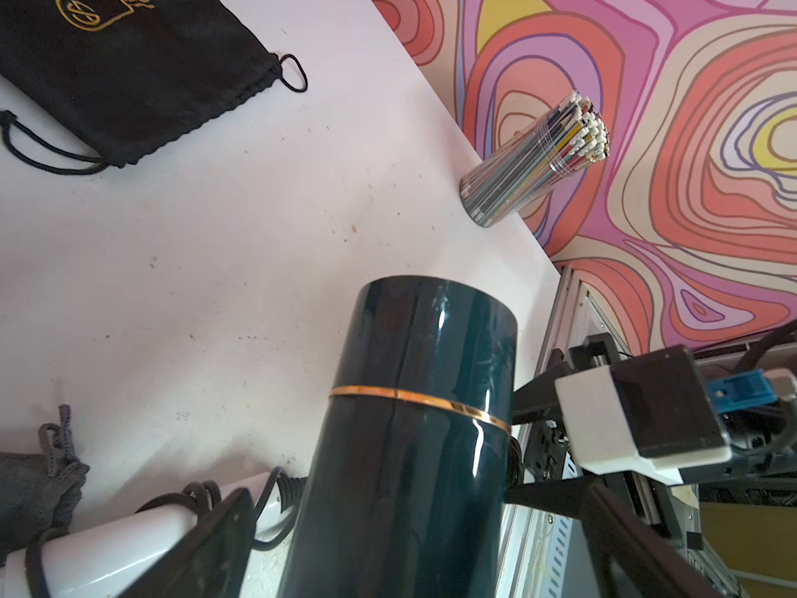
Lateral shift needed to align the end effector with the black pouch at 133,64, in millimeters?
I'd say 223 mm to the left.
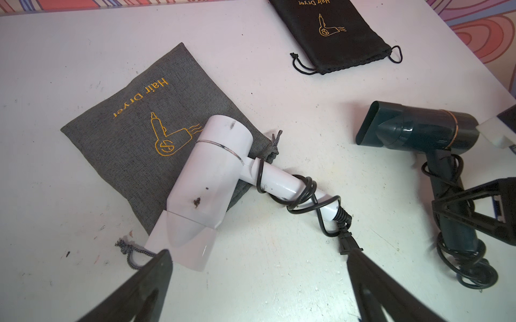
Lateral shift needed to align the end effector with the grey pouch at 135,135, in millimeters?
I'd say 160 mm to the left.
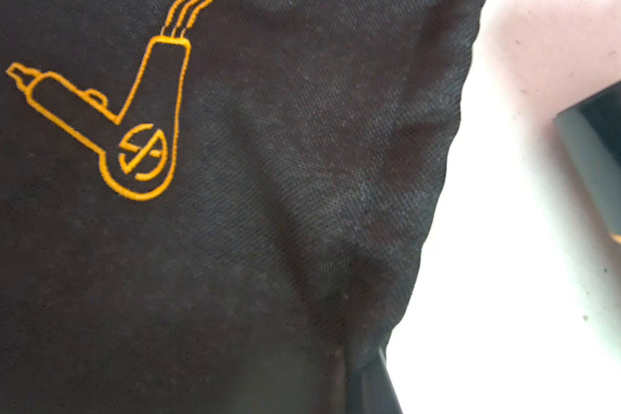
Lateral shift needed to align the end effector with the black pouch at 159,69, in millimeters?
I'd say 67 mm to the left.
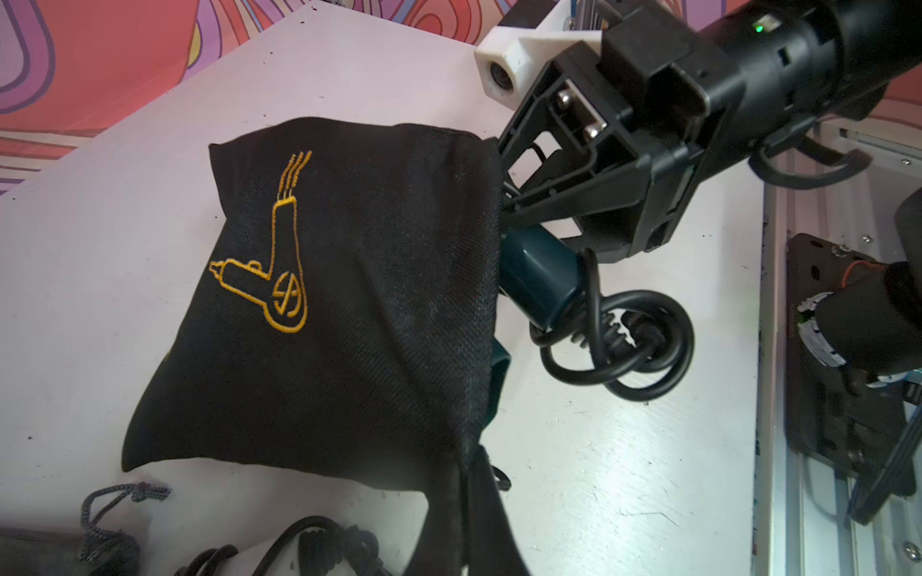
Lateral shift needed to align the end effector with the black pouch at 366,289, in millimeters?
I'd say 36 mm to the left.
